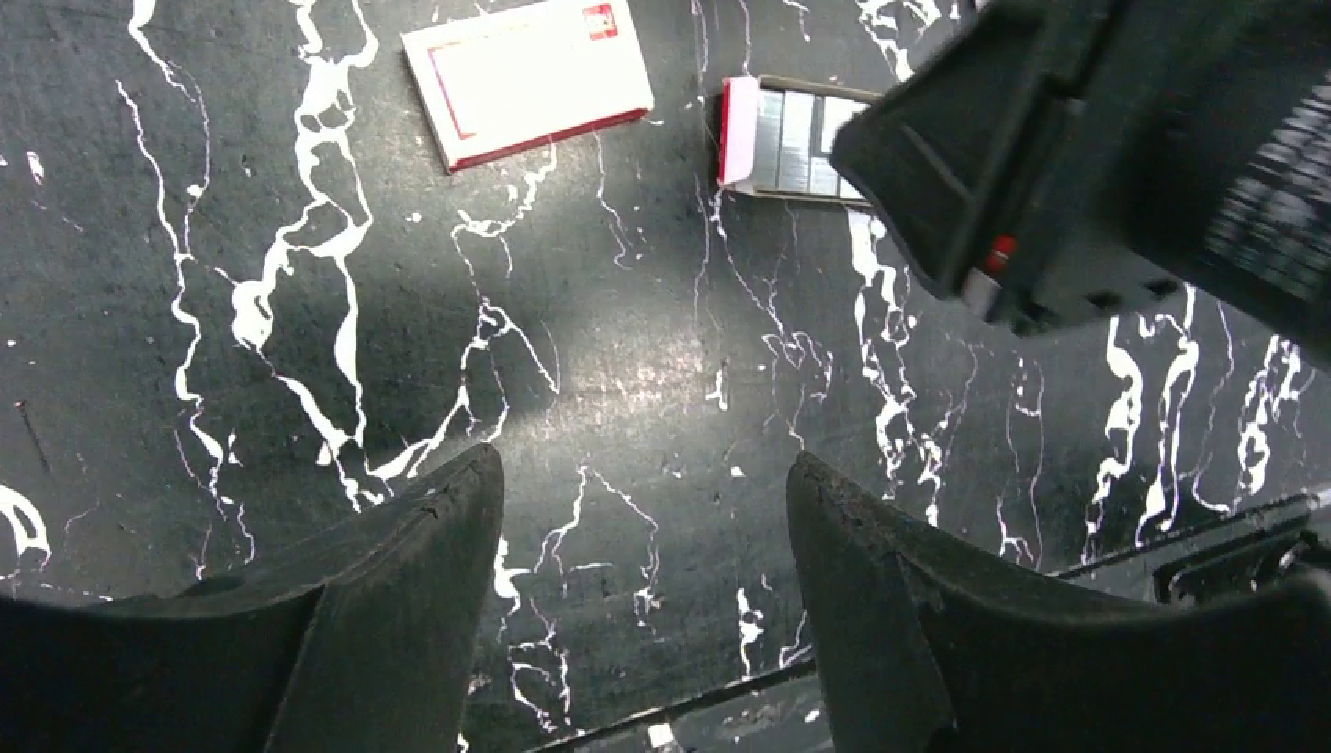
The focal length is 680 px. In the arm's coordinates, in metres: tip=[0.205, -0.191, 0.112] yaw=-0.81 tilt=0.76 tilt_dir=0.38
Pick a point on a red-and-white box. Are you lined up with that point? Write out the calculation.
Red-and-white box: at (529, 71)
Spot straight below the gripper: (553, 384)
Offset right in the image ≈ -0.008 m
Offset up in the image ≈ 0.100 m
Image right, in the arm's axes = (cos(yaw), sin(yaw)) = (cos(-0.81), sin(-0.81)) = (0.689, -0.724)
Image up, in the arm's axes = (-sin(yaw), cos(yaw)) = (0.724, 0.689)
Move = offset right * image right + offset up * image up = -0.008 * (0.689, -0.724) + 0.100 * (0.724, 0.689) = (0.067, 0.075) m
Target = tip + move = (0.205, -0.191) + (0.067, 0.075) = (0.272, -0.116) m
Distance to move = sqrt(0.067^2 + 0.075^2) = 0.101 m
Lined up (within 0.02 m)? 0.101 >= 0.02, so no
